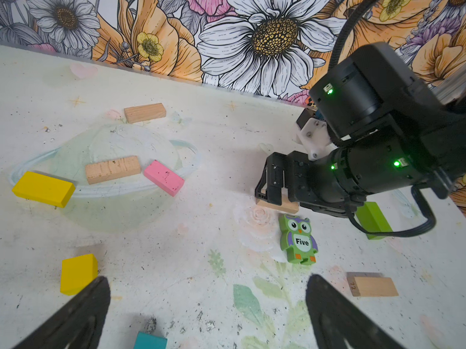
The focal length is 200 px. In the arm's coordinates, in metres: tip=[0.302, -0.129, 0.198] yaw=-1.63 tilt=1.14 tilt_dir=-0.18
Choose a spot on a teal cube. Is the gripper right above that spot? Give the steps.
Teal cube: pixel (149, 345)
Spot straight below the gripper: (166, 320)
Error right in the picture ≈ -0.017 m
Error up in the picture ≈ -0.021 m
Picture right, in the arm's axes = (cos(yaw), sin(yaw)) = (cos(-1.63), sin(-1.63)) = (-0.059, -0.998)
Picture up, in the arm's axes = (-sin(yaw), cos(yaw)) = (0.998, -0.059)
Move = error right * picture right + error up * picture up = -0.017 * (-0.059, -0.998) + (-0.021) * (0.998, -0.059) = (-0.020, 0.018) m
Goal = tip + move = (0.302, -0.129) + (-0.020, 0.018) = (0.282, -0.111) m
Length of the move = sqrt((-0.020)^2 + 0.018^2) = 0.027 m
Lined up (within 0.02 m)? 0.027 >= 0.02, so no
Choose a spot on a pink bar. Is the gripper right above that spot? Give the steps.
Pink bar: pixel (164, 177)
Spot straight below the gripper: (166, 320)
Error right in the picture ≈ -0.026 m
Error up in the picture ≈ 0.174 m
Picture right, in the arm's axes = (cos(yaw), sin(yaw)) = (cos(-1.63), sin(-1.63)) = (-0.059, -0.998)
Picture up, in the arm's axes = (-sin(yaw), cos(yaw)) = (0.998, -0.059)
Move = error right * picture right + error up * picture up = -0.026 * (-0.059, -0.998) + 0.174 * (0.998, -0.059) = (0.175, 0.016) m
Goal = tip + move = (0.302, -0.129) + (0.175, 0.016) = (0.477, -0.113) m
Length of the move = sqrt(0.175^2 + 0.016^2) = 0.176 m
Lined up (within 0.02 m)? 0.176 >= 0.02, so no
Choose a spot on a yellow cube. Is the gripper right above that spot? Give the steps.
Yellow cube: pixel (77, 273)
Spot straight below the gripper: (166, 320)
Error right in the picture ≈ -0.099 m
Error up in the picture ≈ 0.036 m
Picture right, in the arm's axes = (cos(yaw), sin(yaw)) = (cos(-1.63), sin(-1.63)) = (-0.059, -0.998)
Picture up, in the arm's axes = (-sin(yaw), cos(yaw)) = (0.998, -0.059)
Move = error right * picture right + error up * picture up = -0.099 * (-0.059, -0.998) + 0.036 * (0.998, -0.059) = (0.042, 0.097) m
Goal = tip + move = (0.302, -0.129) + (0.042, 0.097) = (0.344, -0.032) m
Length of the move = sqrt(0.042^2 + 0.097^2) = 0.106 m
Lined up (within 0.02 m)? 0.106 >= 0.02, so no
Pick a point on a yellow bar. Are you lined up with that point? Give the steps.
Yellow bar: pixel (43, 188)
Spot straight below the gripper: (166, 320)
Error right in the picture ≈ -0.177 m
Error up in the picture ≈ 0.132 m
Picture right, in the arm's axes = (cos(yaw), sin(yaw)) = (cos(-1.63), sin(-1.63)) = (-0.059, -0.998)
Picture up, in the arm's axes = (-sin(yaw), cos(yaw)) = (0.998, -0.059)
Move = error right * picture right + error up * picture up = -0.177 * (-0.059, -0.998) + 0.132 * (0.998, -0.059) = (0.142, 0.169) m
Goal = tip + move = (0.302, -0.129) + (0.142, 0.169) = (0.444, 0.040) m
Length of the move = sqrt(0.142^2 + 0.169^2) = 0.221 m
Lined up (within 0.02 m)? 0.221 >= 0.02, so no
